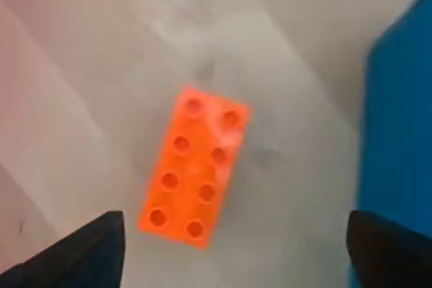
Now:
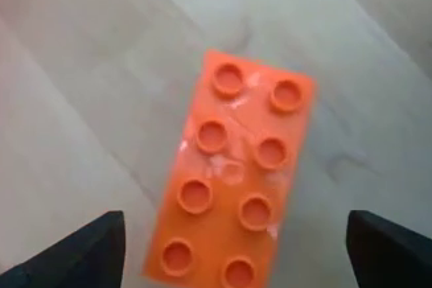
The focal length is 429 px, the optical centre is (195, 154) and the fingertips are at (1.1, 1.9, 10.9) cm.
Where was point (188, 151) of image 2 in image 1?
[166, 155]
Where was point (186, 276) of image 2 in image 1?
[163, 229]
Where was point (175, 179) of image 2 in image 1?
[157, 171]
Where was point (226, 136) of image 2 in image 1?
[190, 146]
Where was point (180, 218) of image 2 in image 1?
[160, 195]
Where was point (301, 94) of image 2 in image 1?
[239, 120]
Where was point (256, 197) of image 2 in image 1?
[207, 184]
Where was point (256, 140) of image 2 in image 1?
[209, 149]
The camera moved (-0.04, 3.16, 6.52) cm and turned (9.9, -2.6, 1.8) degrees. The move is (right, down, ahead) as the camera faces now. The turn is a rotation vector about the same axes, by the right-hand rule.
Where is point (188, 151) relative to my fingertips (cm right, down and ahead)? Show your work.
Same point in image 1: (166, 155)
Lens distortion: small
Corrected for the turn = (166, 155) rotated by (-9.9, 2.6, -1.8) degrees = (186, 230)
Disparity in y = 230 - 151 = 79 px
Pixels from centre = 230 - 154 = 76 px
Depth = (focal length * move down - pixels from centre * move ahead) / disparity = (429 * 3.16 - 76 * 6.52) / 79 = (1355.64 - 495.52) / 79 = 860.12 / 79 = 10.9 cm
Right of the camera = (x - centre x) * depth / focal length = (188 - 195) * 10.9 / 429 = -0.2 cm
Down from the camera = (y - centre y) * depth / focal length = (151 - 154) * 10.9 / 429 = -0.1 cm
From the fingertips = (right, down, depth) - fingertips = (-0.2, -0.1, 10.9) - (1.1, 1.9, 10.9) = (-1.3, -2.0, 0.0) cm
Between the fingers? no
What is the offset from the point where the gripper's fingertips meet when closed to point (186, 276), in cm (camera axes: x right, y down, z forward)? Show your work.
Same point in image 1: (163, 229)
Lens distortion: small
Corrected for the turn = (163, 229) rotated by (-9.9, 2.6, -1.8) degrees = (185, 309)
Disparity in y = 309 - 276 = 33 px
Pixels from centre = 309 - 154 = 155 px
Depth = (focal length * move down - pixels from centre * move ahead) / disparity = (429 * 3.16 - 155 * 6.52) / 33 = (1355.64 - 1010.6) / 33 = 345.04 / 33 = 10.5 cm
Right of the camera = (x - centre x) * depth / focal length = (186 - 195) * 10.5 / 429 = -0.2 cm
Down from the camera = (y - centre y) * depth / focal length = (276 - 154) * 10.5 / 429 = 3.0 cm
From the fingertips = (right, down, depth) - fingertips = (-0.2, 3.0, 10.5) - (1.1, 1.9, 10.9) = (-1.3, 1.1, -0.4) cm
Between the fingers? yes
